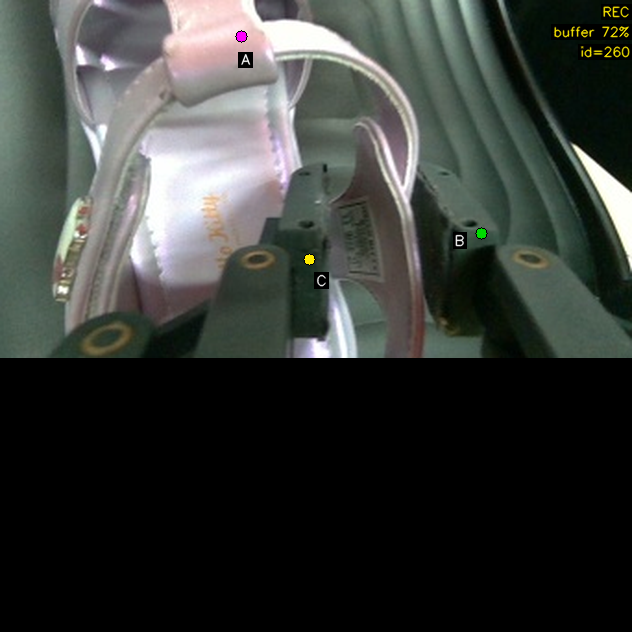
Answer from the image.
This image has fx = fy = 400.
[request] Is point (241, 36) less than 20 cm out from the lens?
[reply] Yes.
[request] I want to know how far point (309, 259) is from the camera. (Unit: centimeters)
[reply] About 7.5 cm.
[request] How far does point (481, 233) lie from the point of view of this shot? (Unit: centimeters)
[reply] About 7.4 cm.
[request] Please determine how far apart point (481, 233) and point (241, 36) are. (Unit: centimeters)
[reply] About 5.8 cm.
